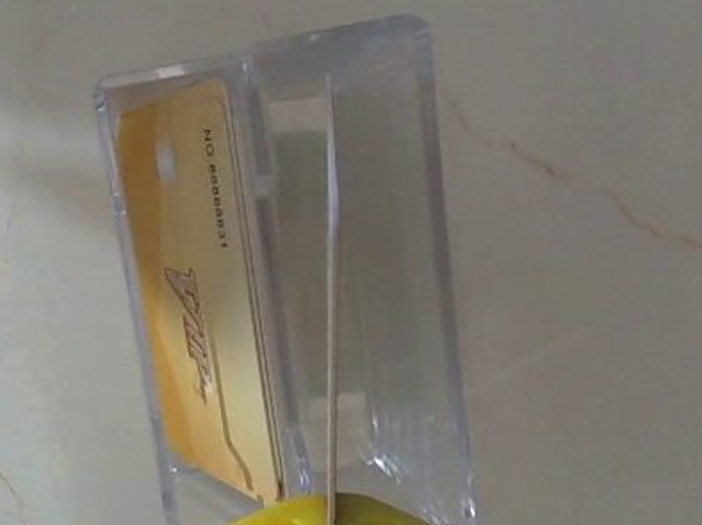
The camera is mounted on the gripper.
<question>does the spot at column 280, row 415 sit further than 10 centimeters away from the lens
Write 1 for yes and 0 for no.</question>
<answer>1</answer>
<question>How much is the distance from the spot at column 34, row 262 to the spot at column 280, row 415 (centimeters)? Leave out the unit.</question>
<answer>9.4</answer>
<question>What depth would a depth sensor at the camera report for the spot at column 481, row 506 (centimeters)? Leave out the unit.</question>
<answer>19.5</answer>
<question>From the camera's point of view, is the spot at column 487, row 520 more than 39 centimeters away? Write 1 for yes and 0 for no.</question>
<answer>0</answer>
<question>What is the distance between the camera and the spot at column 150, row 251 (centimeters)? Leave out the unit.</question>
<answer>17.7</answer>
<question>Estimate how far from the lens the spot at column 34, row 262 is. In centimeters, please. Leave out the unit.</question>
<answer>19.1</answer>
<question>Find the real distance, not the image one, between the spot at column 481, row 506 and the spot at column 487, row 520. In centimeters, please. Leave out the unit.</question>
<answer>0.5</answer>
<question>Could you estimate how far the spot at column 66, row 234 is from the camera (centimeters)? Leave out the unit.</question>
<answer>19.0</answer>
